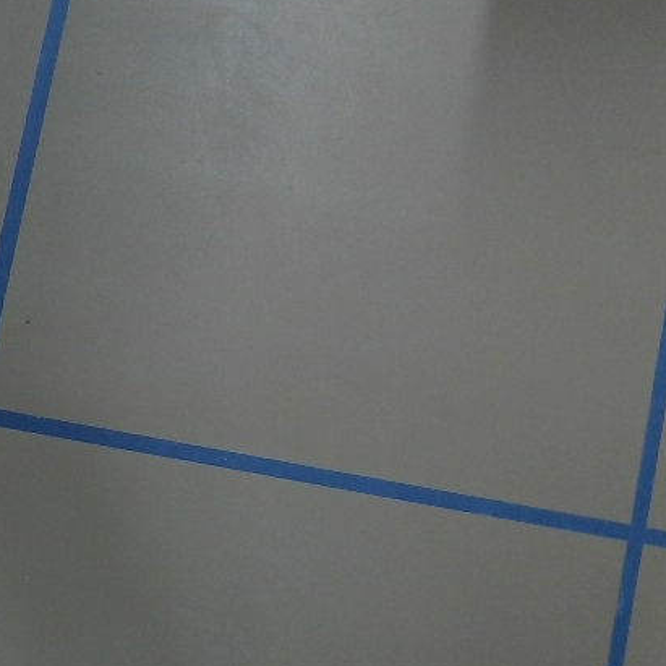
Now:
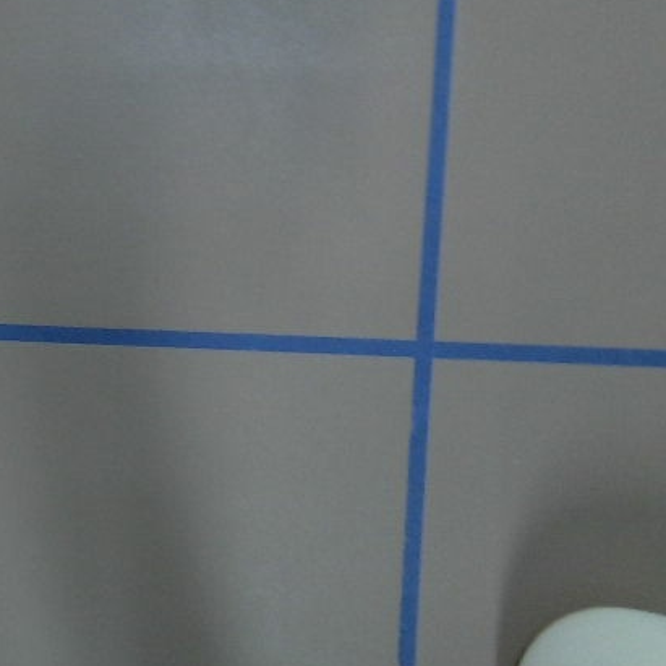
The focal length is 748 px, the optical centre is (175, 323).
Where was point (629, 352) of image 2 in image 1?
out of view
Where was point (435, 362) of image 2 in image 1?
[646, 547]
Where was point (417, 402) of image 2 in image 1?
[625, 583]
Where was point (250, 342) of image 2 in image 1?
[480, 506]
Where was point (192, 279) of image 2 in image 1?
[434, 437]
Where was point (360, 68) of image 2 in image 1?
[612, 263]
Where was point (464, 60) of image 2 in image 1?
out of view
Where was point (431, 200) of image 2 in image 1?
[660, 395]
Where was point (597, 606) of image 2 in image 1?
out of view
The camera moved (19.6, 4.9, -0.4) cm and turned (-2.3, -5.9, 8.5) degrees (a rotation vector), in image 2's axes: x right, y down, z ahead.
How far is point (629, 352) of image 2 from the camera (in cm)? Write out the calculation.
In image 1: out of view, so can't triangulate
Depth ≈ 41.9 cm
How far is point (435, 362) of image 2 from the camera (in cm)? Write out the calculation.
In image 1: (646, 547)
Lens distortion: small
Without the rotation = (646, 547) rotated by (2.3, 5.9, -8.5) degrees = (784, 448)
Shift in x = 784 - 435 = 349 px
Pixels from centre = 784 - 175 = 609 px
Depth = (focal length × move right - pixels from centre × move ahead) / shift = (748 × 19.6 - 609 × (-0.4)) / 349 = (14660.8 - (-243.6)) / 349 = 14904.4 / 349 = 42.7 cm
